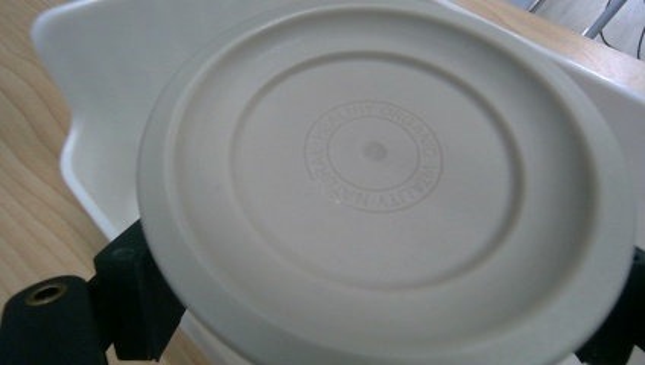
Check whether the distance from the camera to the spot at pixel 81,125 is below 30 centimeters. Yes
Give me the range from the camera to the spot at pixel 69,99. (Unit: cm) 12.1 centimeters
How far apart are the spot at pixel 17,154 and the spot at pixel 81,125 in real space, point to point (cm)? 9.3 centimeters
